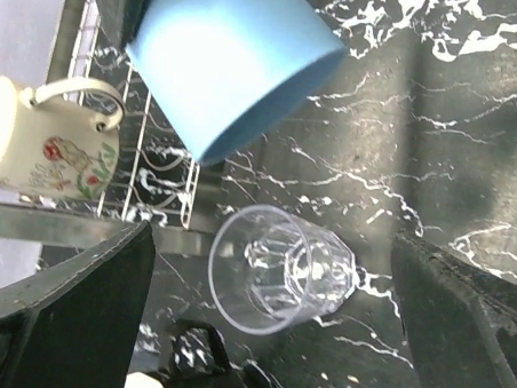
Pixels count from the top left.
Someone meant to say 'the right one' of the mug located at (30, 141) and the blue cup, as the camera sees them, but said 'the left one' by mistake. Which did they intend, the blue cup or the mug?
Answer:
The blue cup.
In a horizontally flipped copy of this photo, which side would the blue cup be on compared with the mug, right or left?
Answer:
Left.
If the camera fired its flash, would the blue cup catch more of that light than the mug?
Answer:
Yes.
